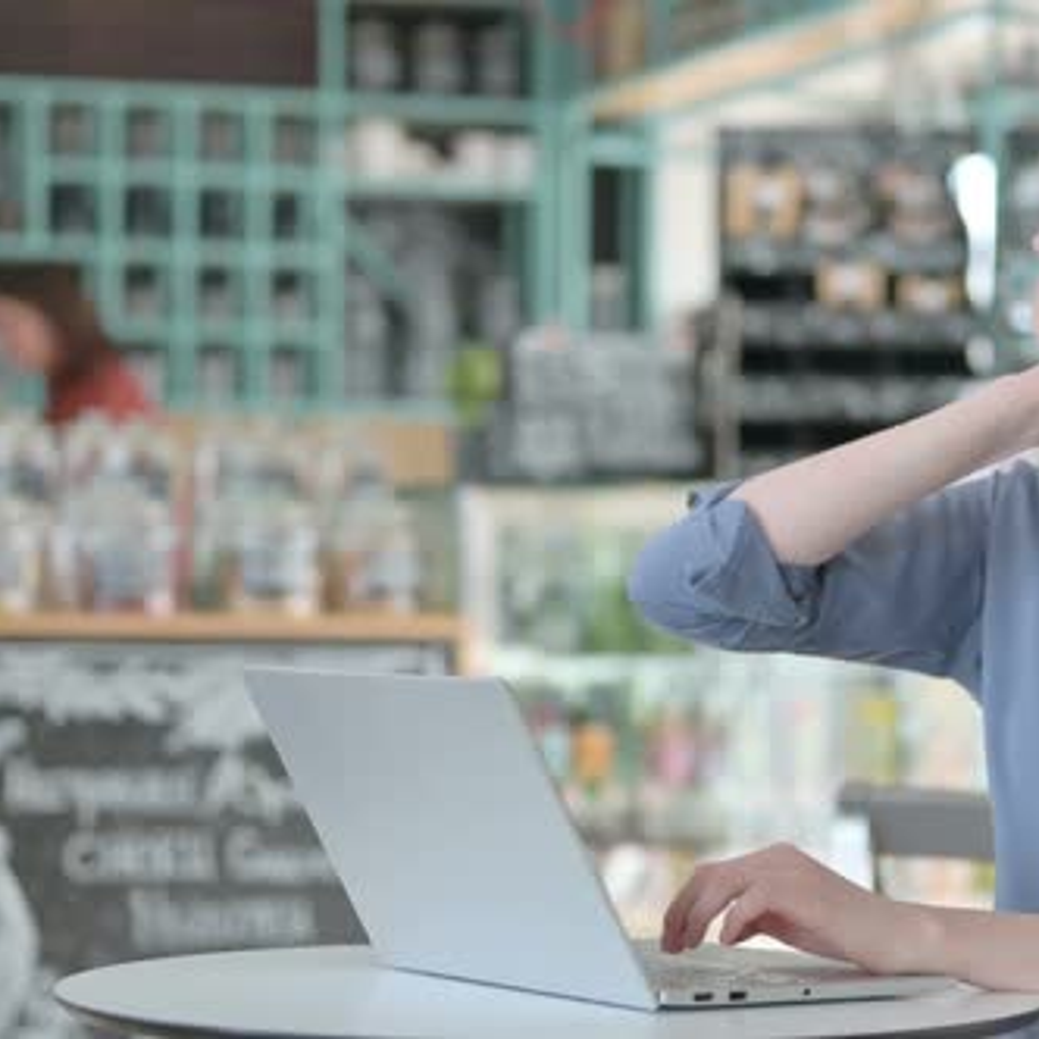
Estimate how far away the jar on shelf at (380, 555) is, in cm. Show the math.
Endpoints: (374, 499), (374, 612)
Actual size ≈ 19.4 cm
Size in the image = 612 − 499 = 113 px
Focal length ≈ 3170 px
Depth = focal length × actual size / size in the image = 3170 × 19.4 / 113 = 544.2 cm
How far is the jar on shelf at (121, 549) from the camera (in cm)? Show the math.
Endpoints: (114, 481), (114, 613)
Actual size ≈ 22.2 cm
Size in the image = 613 − 481 = 132 px
Depth = focal length × actual size / size in the image = 3170 × 22.2 / 132 = 533.1 cm
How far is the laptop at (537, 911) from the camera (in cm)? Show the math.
Endpoints: (249, 672), (948, 986)
Actual size ≈ 42.9 cm
Size in the image = √((948 − 249)² + (986 − 672)²) = 766 px
Depth = focal length × actual size / size in the image = 3170 × 42.9 / 766 = 177.5 cm
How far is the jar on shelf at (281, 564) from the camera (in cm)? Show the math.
Endpoints: (276, 499), (276, 612)
Actual size ≈ 19.1 cm
Size in the image = 612 − 499 = 113 px
Depth = focal length × actual size / size in the image = 3170 × 19.1 / 113 = 535.8 cm
